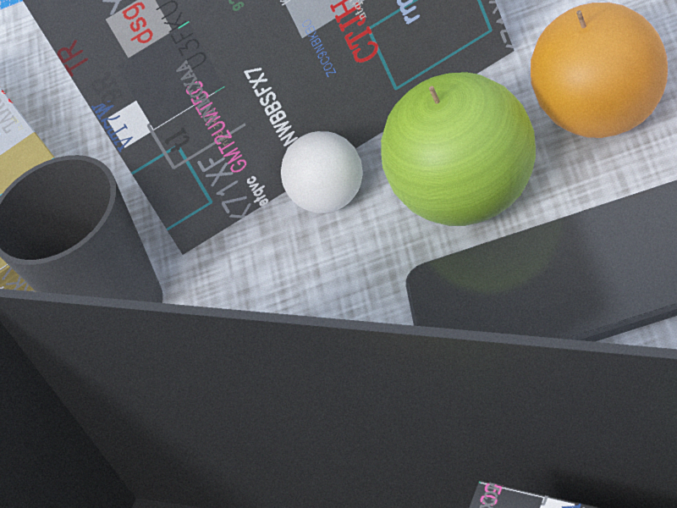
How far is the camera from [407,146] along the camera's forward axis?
3.206 ft

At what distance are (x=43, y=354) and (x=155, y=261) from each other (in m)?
0.203

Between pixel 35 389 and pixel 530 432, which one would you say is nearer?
pixel 530 432

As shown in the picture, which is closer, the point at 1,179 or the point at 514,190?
the point at 514,190

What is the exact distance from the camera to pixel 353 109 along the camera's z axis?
3.485 feet

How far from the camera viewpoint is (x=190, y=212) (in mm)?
1057

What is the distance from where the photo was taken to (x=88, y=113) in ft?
3.851

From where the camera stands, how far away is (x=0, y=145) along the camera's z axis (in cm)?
112.3

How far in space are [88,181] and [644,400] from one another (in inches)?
15.20

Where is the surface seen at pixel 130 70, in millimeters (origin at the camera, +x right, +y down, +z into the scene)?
(-102, -90, 984)

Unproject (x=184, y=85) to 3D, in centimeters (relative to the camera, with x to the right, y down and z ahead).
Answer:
(-7.7, -8.5, 100.4)

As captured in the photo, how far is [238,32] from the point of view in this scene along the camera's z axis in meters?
0.998

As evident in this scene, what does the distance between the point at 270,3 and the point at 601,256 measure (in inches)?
8.13

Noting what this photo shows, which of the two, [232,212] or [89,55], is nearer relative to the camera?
[89,55]

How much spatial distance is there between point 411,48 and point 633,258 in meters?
0.178

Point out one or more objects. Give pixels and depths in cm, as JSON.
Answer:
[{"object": "ball", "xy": [321, 172], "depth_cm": 102.6}]

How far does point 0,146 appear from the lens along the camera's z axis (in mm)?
1122

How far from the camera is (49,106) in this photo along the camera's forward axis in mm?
1189
